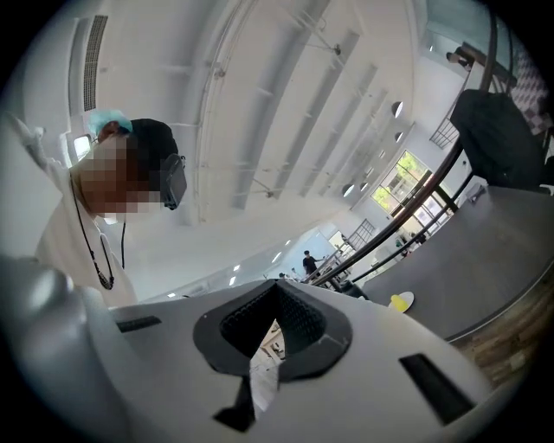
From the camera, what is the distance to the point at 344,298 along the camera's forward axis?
72 millimetres

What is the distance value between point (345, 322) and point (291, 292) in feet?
0.14

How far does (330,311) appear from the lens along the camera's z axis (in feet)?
0.20

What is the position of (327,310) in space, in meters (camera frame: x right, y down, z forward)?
(0.028, 0.052, 0.063)

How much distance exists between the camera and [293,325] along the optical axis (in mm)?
78

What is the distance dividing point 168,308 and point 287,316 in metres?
0.08

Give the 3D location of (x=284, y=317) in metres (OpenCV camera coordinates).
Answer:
(0.005, 0.076, 0.087)

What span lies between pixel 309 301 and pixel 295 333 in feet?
0.10

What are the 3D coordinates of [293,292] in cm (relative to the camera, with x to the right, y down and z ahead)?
(1.1, 5.2, 8.5)

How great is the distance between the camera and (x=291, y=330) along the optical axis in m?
0.08

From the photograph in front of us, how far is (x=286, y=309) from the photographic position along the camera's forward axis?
85 millimetres

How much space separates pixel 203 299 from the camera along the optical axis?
0.07m

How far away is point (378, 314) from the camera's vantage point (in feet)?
0.17

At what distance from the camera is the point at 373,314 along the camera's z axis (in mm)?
53

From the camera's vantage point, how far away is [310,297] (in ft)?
0.26
